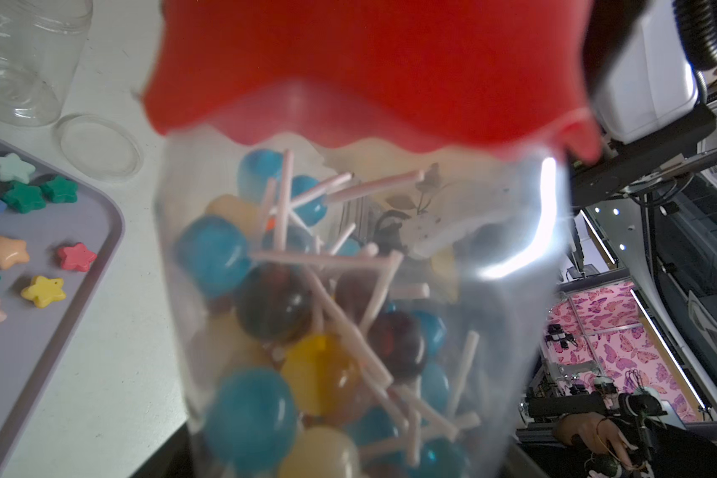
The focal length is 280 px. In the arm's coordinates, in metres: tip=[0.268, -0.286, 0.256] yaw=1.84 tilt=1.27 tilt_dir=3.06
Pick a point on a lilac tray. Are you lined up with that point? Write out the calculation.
Lilac tray: at (11, 375)
Going straight down, the gripper lands at: (116, 449)
Gap right in the picture ≈ -0.081 m
Gap up in the picture ≈ 0.037 m
Picture right, in the arm's axes = (cos(yaw), sin(yaw)) = (cos(1.84), sin(1.84)) = (-0.266, 0.964)
Picture up, in the arm's axes = (-sin(yaw), cos(yaw)) = (-0.964, -0.266)
Move = gap right * picture right + gap up * picture up = -0.081 * (-0.266, 0.964) + 0.037 * (-0.964, -0.266) = (-0.014, -0.088) m
New position = tip + move = (0.268, -0.286) + (-0.014, -0.088) = (0.254, -0.374) m
Length of the move = sqrt((-0.014)^2 + (-0.088)^2) = 0.089 m
Lined up (within 0.02 m)? 0.089 >= 0.02, so no
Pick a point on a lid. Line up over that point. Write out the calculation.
Lid: at (98, 146)
Going straight down, the gripper lands at: (116, 449)
Gap right in the picture ≈ -0.119 m
Gap up in the picture ≈ 0.237 m
Picture right, in the arm's axes = (cos(yaw), sin(yaw)) = (cos(1.84), sin(1.84)) = (-0.266, 0.964)
Picture up, in the arm's axes = (-sin(yaw), cos(yaw)) = (-0.964, -0.266)
Move = gap right * picture right + gap up * picture up = -0.119 * (-0.266, 0.964) + 0.237 * (-0.964, -0.266) = (-0.197, -0.178) m
New position = tip + move = (0.268, -0.286) + (-0.197, -0.178) = (0.071, -0.464) m
Length of the move = sqrt((-0.197)^2 + (-0.178)^2) = 0.266 m
Lined up to begin with (within 0.02 m)? 0.266 >= 0.02, so no
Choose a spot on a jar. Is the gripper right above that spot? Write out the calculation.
Jar: at (17, 40)
Going straight down, the gripper lands at: (116, 449)
Gap right in the picture ≈ -0.173 m
Gap up in the picture ≈ 0.210 m
Picture right, in the arm's axes = (cos(yaw), sin(yaw)) = (cos(1.84), sin(1.84)) = (-0.266, 0.964)
Picture up, in the arm's axes = (-sin(yaw), cos(yaw)) = (-0.964, -0.266)
Move = gap right * picture right + gap up * picture up = -0.173 * (-0.266, 0.964) + 0.210 * (-0.964, -0.266) = (-0.156, -0.223) m
New position = tip + move = (0.268, -0.286) + (-0.156, -0.223) = (0.112, -0.509) m
Length of the move = sqrt((-0.156)^2 + (-0.223)^2) = 0.272 m
Lined up (within 0.02 m)? 0.272 >= 0.02, so no
